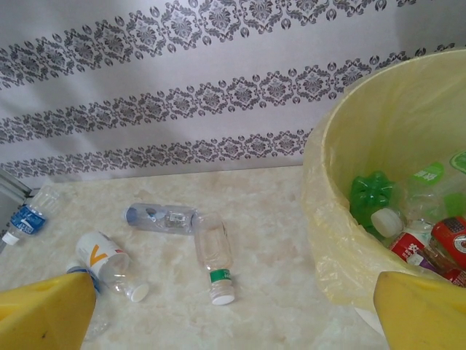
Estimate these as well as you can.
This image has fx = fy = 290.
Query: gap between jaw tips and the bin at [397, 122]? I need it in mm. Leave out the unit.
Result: 346
